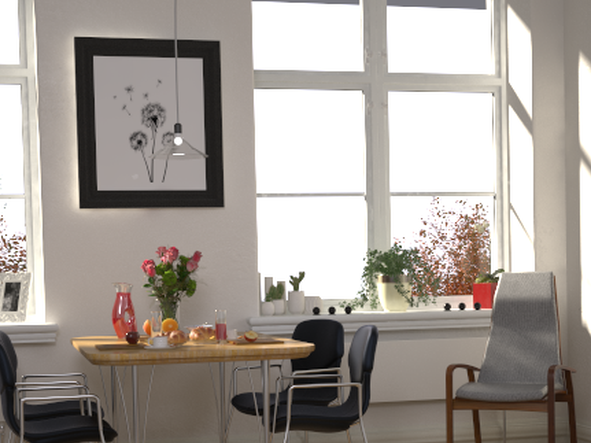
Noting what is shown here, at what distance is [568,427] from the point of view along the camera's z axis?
6.78 meters

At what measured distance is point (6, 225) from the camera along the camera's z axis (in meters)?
6.58

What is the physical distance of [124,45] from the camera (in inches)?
249

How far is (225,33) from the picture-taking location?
649 cm

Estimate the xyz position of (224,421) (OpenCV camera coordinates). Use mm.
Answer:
(-348, 977, 5878)

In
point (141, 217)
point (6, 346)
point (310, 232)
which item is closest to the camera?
point (6, 346)

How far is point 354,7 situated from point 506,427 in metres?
2.54

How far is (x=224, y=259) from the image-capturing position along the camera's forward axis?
6.43 metres

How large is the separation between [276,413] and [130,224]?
1561 millimetres

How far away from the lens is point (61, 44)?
6.29 metres

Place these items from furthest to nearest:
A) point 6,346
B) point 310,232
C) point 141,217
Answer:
point 310,232
point 141,217
point 6,346

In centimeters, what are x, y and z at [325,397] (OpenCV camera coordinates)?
(15, 85, 582)

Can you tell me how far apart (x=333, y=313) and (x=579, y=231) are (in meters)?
1.45

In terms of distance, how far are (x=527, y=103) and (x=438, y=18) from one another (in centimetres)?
75

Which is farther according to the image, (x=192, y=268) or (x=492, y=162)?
(x=492, y=162)

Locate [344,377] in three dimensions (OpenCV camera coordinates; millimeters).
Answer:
(265, 837, 6457)

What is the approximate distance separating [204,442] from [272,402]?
76 cm

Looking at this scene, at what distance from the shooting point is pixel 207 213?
6424mm

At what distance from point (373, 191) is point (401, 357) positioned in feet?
3.38

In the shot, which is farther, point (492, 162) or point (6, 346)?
point (492, 162)

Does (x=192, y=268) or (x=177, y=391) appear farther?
(x=177, y=391)

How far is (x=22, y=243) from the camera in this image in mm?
6596

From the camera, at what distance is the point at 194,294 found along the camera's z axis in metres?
6.38
